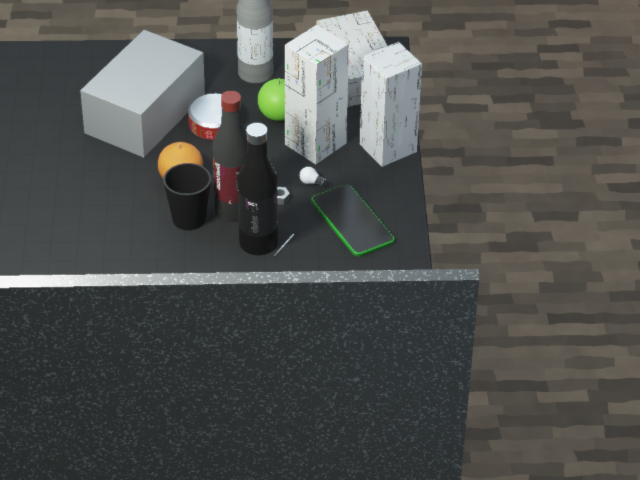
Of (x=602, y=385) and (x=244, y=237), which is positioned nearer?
(x=244, y=237)

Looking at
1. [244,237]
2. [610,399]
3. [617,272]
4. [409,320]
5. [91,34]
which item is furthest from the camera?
[91,34]

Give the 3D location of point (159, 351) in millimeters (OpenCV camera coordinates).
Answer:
(-207, 144, 2602)

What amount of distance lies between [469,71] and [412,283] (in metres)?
2.20

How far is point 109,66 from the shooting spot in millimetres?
3298

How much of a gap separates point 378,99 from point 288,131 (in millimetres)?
176

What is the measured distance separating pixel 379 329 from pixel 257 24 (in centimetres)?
89.8

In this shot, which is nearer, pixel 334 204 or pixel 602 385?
pixel 334 204

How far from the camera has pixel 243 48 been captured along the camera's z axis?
3373 mm

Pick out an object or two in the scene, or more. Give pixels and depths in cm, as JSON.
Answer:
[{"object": "box", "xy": [316, 93], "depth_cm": 316.5}, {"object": "bulb", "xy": [311, 177], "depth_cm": 321.6}]

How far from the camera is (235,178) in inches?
122.26

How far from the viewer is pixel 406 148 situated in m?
3.27

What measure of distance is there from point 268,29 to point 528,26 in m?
1.57

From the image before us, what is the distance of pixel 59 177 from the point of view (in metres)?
3.24

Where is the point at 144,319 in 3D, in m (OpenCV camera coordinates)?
(-0.223, 0.101, 2.560)

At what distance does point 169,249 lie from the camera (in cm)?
312.4

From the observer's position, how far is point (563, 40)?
4.76 m

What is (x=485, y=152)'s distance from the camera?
4.47 m
